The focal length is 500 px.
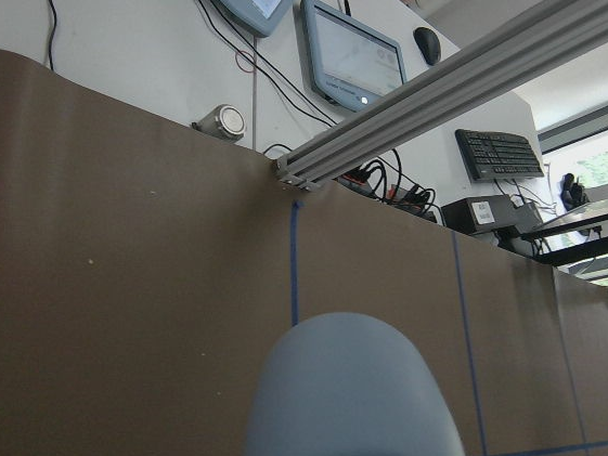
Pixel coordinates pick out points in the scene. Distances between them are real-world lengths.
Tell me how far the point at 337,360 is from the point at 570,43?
40.7cm

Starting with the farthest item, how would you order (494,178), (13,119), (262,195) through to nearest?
(494,178)
(262,195)
(13,119)

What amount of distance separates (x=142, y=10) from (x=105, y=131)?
292 mm

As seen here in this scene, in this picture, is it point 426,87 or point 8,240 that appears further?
point 426,87

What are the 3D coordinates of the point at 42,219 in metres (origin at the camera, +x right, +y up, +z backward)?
(-0.233, 0.008, -0.455)

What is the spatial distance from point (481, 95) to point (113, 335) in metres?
0.421

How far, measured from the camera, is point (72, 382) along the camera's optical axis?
0.433 metres

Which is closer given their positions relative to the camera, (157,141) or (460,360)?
(157,141)

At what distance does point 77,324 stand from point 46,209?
0.353ft

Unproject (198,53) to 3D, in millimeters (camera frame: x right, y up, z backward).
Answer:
(-161, 268, -773)

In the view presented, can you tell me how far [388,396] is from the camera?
0.127 meters

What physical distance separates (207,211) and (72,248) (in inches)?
6.44

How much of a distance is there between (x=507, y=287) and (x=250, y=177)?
25.17 inches

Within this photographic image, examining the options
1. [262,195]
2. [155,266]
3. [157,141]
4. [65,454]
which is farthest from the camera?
[262,195]

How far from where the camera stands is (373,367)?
0.134 m

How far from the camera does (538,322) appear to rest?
1.074 m

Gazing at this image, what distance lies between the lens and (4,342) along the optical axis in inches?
15.96

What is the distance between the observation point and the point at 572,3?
394 millimetres

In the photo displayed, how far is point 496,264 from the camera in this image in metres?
1.017

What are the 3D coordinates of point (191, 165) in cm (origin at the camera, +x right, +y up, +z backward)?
(-13.2, 7.4, -59.4)

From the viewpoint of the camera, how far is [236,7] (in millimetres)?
809

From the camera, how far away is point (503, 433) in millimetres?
887

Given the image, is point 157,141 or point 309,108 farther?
point 309,108
